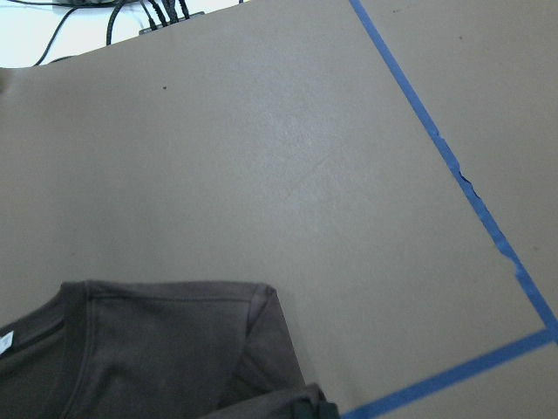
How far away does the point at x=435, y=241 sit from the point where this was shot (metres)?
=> Its depth is about 0.318 metres.
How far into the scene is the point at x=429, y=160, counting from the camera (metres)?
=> I'd estimate 0.347 metres.
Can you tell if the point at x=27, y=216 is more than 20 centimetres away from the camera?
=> yes
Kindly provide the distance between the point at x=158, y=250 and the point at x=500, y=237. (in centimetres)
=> Best guess: 27.3 centimetres.
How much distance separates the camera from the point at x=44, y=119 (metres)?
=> Estimated at 0.389 metres.
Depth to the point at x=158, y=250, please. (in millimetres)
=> 330 millimetres from the camera.
